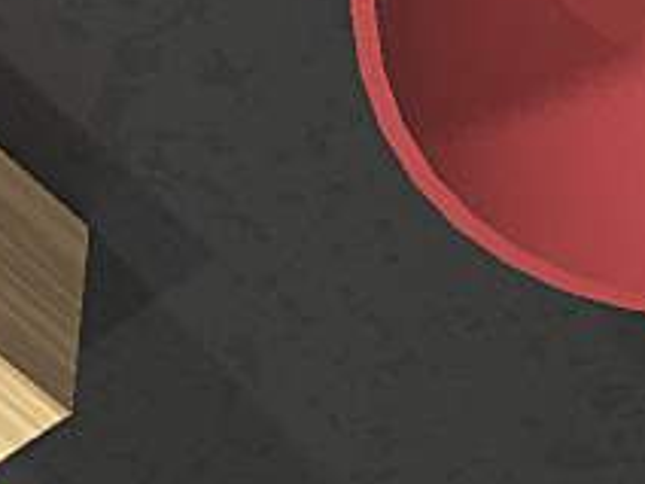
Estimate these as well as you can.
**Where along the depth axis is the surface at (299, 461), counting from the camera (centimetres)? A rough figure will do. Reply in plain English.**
It's 30 cm away.

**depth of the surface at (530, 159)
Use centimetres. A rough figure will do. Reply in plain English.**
The depth is 23 cm.

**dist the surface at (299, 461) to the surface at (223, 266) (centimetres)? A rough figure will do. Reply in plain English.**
The distance is about 5 cm.

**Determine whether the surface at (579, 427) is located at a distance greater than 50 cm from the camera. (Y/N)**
N

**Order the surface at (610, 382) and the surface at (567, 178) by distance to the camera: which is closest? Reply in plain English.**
Looks like the surface at (567, 178).

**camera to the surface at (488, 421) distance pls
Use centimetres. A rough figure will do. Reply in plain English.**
Roughly 29 cm.

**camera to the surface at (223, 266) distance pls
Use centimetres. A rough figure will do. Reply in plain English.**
It's 27 cm away.

